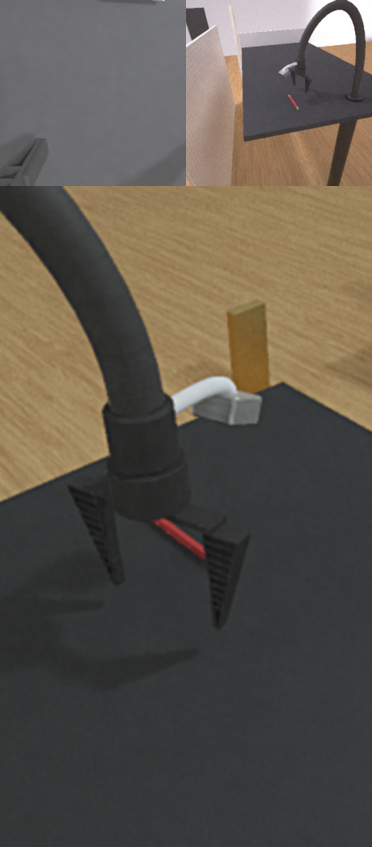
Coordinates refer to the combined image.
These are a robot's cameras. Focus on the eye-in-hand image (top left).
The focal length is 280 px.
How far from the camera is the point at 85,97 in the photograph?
168 millimetres

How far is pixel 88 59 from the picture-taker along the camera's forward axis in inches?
6.15

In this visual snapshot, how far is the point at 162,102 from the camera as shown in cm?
16.4

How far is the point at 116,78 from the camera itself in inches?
6.29

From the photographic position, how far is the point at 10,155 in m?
0.198

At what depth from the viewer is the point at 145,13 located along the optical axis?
0.456 feet
